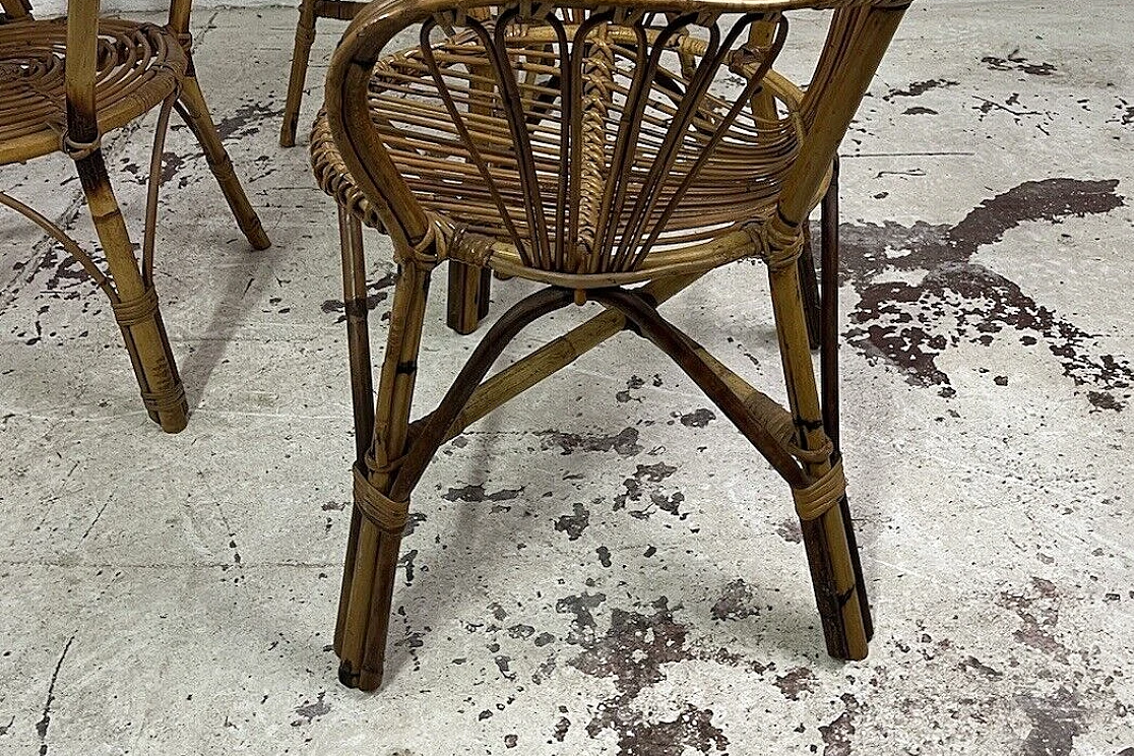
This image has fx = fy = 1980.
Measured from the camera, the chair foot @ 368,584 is 6 feet away.
